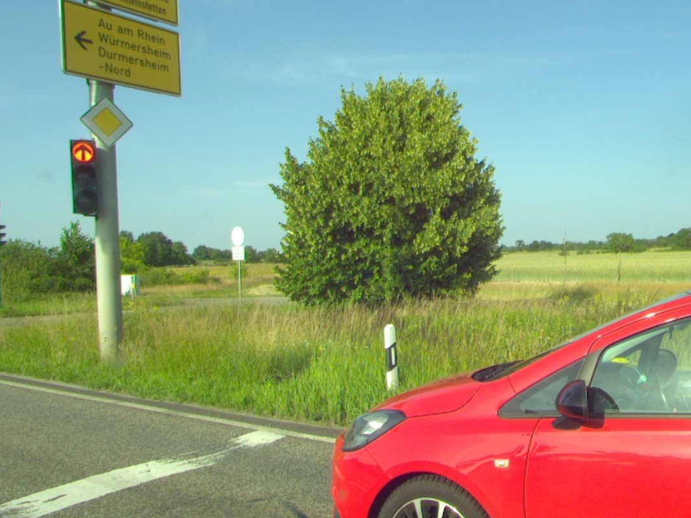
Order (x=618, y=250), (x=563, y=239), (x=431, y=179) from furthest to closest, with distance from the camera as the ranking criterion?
1. (x=618, y=250)
2. (x=563, y=239)
3. (x=431, y=179)

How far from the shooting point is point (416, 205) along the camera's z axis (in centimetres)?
1753

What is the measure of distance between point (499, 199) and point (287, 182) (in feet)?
21.2

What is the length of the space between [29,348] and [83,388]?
11.6ft

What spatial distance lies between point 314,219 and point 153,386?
34.0 ft

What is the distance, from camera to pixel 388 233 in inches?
683

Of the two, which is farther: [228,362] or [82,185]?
[82,185]

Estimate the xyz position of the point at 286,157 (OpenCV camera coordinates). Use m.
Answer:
(-1.64, -2.84, 18.87)

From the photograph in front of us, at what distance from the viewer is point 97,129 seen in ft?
35.5

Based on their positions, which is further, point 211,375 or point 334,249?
point 334,249

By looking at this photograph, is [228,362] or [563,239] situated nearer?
[228,362]

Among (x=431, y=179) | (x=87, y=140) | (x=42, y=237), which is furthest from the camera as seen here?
(x=42, y=237)

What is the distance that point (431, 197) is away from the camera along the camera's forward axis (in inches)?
675

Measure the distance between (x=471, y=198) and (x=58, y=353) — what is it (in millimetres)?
11790

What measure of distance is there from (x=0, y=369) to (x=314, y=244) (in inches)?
331

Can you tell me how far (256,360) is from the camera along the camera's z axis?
862 cm

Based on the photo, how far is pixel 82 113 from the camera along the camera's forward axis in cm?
1062

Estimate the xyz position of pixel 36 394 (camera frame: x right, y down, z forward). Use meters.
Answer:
(-3.87, 1.66, 8.65)

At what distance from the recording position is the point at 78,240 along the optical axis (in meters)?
32.4

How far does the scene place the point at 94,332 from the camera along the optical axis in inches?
456

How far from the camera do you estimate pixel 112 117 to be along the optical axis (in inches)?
431

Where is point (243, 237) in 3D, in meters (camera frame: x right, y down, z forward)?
(-3.25, -0.66, 21.42)

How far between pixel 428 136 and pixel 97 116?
9908 mm
